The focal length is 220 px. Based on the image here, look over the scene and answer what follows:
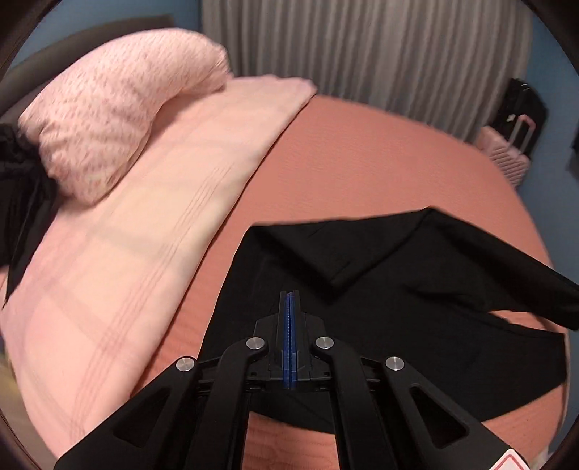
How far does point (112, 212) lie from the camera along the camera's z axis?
322mm

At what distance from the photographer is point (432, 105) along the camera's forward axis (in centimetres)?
115.0

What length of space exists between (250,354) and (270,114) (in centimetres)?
69.5

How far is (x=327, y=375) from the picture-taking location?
7.1 cm

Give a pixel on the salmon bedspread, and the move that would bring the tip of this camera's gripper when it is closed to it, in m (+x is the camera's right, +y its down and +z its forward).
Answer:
(362,156), offset (0.204, -0.287, 0.464)

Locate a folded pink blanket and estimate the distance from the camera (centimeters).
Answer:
(119, 260), 25.9 centimeters

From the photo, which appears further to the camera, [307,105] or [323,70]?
[323,70]

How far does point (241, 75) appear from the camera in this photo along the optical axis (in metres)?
1.345

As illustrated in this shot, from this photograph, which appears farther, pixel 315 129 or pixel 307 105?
pixel 307 105

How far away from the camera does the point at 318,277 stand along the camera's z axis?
318 mm

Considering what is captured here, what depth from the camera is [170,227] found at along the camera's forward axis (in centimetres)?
31.3

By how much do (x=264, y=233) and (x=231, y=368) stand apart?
11.10 inches

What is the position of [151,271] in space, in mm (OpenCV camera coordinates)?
(-192, 39, 262)

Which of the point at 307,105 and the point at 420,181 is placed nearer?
the point at 420,181

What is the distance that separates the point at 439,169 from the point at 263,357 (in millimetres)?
827

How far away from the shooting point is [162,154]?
0.441m

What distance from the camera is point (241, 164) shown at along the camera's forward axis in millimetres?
442

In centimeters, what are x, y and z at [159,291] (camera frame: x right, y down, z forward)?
(-17.4, 6.3, 25.3)

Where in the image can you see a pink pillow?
(116, 109)

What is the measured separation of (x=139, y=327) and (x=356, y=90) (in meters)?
1.642
